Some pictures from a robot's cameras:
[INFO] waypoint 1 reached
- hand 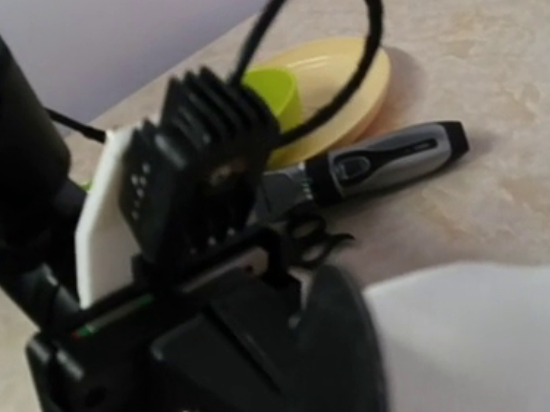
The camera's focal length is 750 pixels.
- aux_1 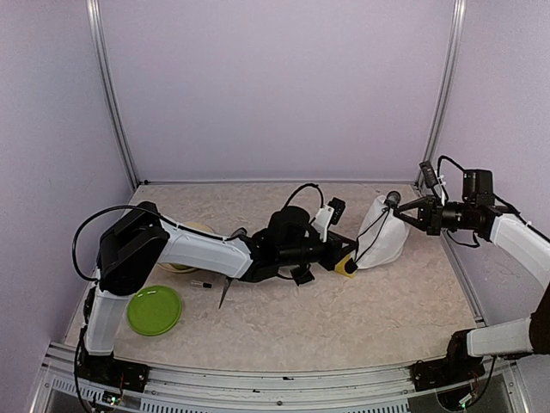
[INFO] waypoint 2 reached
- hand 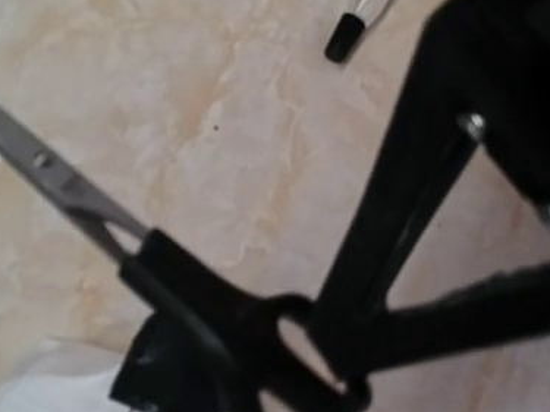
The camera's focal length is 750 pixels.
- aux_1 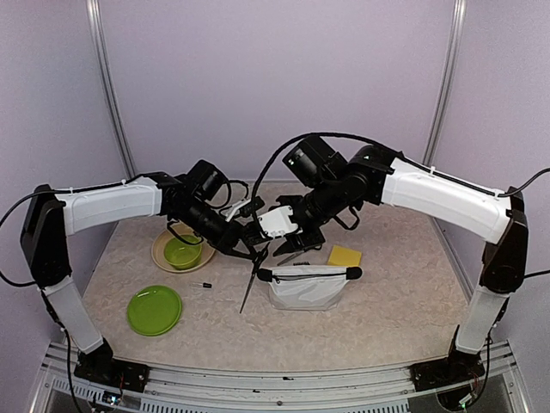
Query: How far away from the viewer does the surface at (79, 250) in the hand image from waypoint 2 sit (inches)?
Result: 12 inches, roughly.
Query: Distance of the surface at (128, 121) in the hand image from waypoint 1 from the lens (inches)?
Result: Close to 34 inches.
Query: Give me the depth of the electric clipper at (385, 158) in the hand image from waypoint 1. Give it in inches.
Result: Estimated at 21 inches.
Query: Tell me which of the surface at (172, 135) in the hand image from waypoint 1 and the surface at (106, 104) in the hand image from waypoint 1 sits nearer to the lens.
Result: Pretty sure it's the surface at (172, 135) in the hand image from waypoint 1.
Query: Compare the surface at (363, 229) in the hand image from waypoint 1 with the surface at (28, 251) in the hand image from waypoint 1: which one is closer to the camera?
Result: That would be the surface at (28, 251) in the hand image from waypoint 1.
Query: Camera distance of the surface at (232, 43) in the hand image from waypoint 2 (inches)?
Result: Approximately 13 inches.
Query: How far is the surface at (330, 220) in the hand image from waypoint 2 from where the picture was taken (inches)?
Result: Approximately 13 inches.
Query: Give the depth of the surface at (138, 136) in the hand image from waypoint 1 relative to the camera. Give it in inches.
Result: That's 7 inches.
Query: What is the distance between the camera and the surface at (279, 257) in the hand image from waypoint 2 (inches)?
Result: Its depth is about 13 inches.
